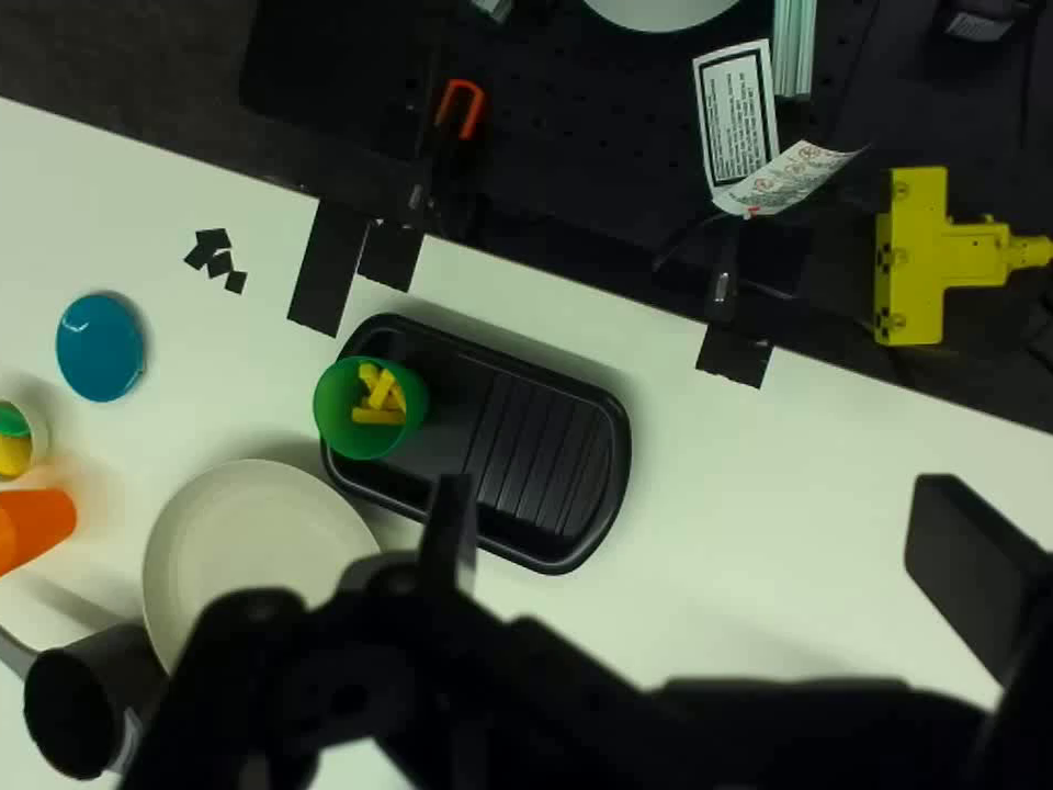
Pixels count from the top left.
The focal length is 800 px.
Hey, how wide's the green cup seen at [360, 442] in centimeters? 8.6 cm.
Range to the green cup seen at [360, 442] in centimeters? 63.0 cm.
